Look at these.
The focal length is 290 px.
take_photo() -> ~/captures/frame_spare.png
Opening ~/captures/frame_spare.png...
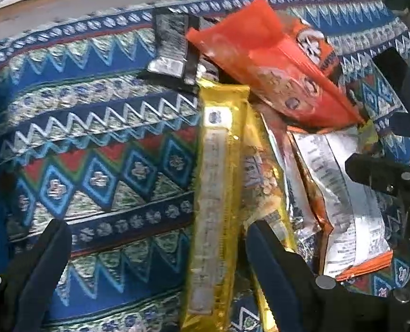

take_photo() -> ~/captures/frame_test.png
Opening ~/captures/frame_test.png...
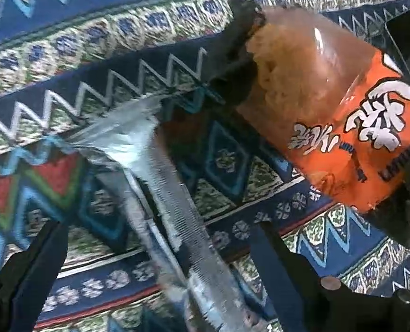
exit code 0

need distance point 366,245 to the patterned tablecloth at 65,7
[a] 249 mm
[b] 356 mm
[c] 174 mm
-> [a]
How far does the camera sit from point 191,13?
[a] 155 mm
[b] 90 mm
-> [a]
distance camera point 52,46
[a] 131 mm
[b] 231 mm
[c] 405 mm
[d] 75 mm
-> [a]
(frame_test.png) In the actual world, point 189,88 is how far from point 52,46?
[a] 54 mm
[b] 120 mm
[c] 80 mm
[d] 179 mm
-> [c]
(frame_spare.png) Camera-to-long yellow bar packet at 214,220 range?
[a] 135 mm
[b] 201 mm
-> [b]
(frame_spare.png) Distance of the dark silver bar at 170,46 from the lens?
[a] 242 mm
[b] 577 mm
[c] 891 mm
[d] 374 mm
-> [a]
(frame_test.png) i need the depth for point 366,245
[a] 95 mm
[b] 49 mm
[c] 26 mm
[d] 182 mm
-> [d]
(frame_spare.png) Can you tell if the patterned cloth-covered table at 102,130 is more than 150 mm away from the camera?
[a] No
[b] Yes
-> [b]
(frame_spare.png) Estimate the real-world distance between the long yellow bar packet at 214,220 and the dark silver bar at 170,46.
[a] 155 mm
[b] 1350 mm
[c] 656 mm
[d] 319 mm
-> [a]
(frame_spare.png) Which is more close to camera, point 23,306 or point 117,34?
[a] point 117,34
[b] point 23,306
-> [b]
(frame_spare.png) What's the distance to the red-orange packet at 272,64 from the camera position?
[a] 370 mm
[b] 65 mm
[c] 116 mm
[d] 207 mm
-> [d]
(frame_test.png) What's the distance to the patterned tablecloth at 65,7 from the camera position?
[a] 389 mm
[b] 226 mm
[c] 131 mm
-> [c]
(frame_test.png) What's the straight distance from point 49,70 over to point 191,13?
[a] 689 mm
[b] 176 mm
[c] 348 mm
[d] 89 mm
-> [d]
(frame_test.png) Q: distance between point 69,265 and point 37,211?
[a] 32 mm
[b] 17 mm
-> [a]
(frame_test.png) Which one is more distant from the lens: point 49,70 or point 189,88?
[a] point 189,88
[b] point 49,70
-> [a]
